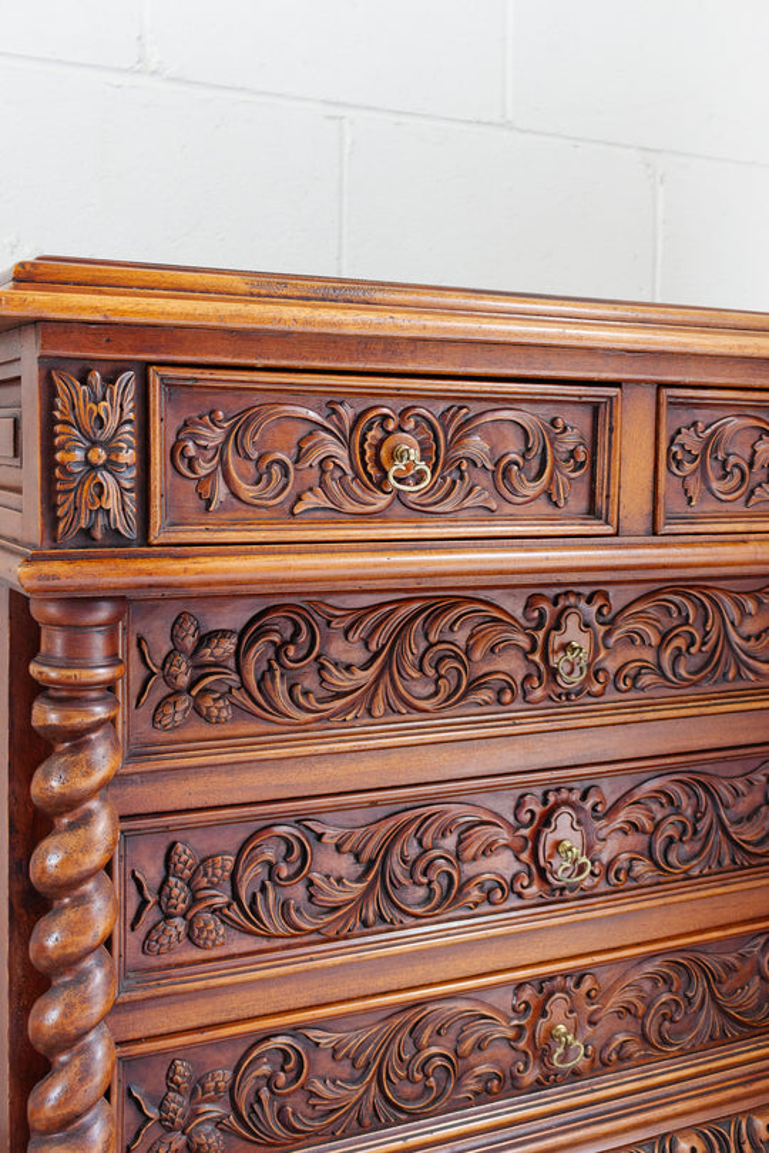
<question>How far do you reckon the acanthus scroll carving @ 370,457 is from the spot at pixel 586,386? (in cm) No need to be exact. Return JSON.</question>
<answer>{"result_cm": 22}</answer>
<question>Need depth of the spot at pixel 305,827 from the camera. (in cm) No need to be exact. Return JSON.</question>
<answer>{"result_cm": 139}</answer>
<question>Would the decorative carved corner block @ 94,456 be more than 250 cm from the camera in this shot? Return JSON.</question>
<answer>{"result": false}</answer>
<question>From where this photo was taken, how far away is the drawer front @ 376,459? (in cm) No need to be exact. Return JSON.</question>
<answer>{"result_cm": 134}</answer>
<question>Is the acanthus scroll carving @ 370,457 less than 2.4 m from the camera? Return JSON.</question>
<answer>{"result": true}</answer>
